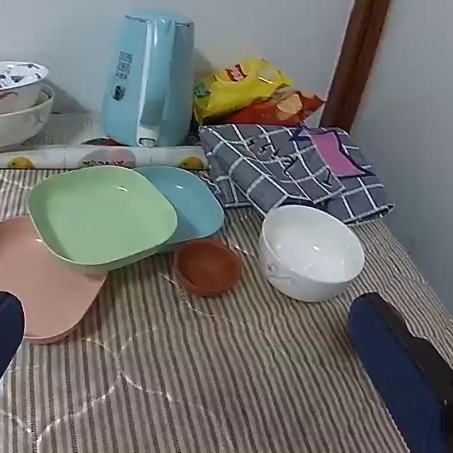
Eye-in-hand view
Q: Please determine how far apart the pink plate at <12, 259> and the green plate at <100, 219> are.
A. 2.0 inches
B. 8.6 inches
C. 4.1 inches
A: C
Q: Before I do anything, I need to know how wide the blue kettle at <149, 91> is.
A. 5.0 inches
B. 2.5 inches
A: A
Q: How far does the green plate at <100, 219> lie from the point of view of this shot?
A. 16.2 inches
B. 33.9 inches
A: A
